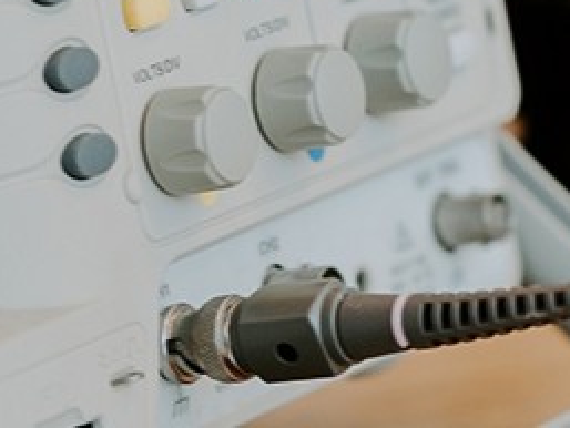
<question>What's the range from the camera to the ribbed probe grip?
[A] 523 millimeters
[B] 921 millimeters
[C] 1620 millimeters</question>
<answer>[A]</answer>
<question>What's the z-distance of the spot at <477, 47> from the camera?
[A] 1103 millimeters
[B] 600 millimeters</question>
<answer>[B]</answer>
<question>Checking: how far is the large gray knob near <309, 96> from my camera right now?
[A] 1092 millimeters
[B] 774 millimeters
[C] 549 millimeters</question>
<answer>[C]</answer>
<question>camera to the spot at <47, 63> distance pls
[A] 784 millimeters
[B] 528 millimeters</question>
<answer>[B]</answer>
<question>What distance is the spot at <242, 43> from the camera at?
[A] 555 millimeters
[B] 308 millimeters</question>
<answer>[A]</answer>
<question>What is the depth value of the spot at <360, 151>?
[A] 2054 millimeters
[B] 1344 millimeters
[C] 575 millimeters
[D] 879 millimeters</question>
<answer>[C]</answer>
<question>Please compute the straight-line distance between the ribbed probe grip near <500, 311> and the large gray knob near <309, 96>.
[A] 46 millimeters
[B] 29 millimeters</question>
<answer>[A]</answer>
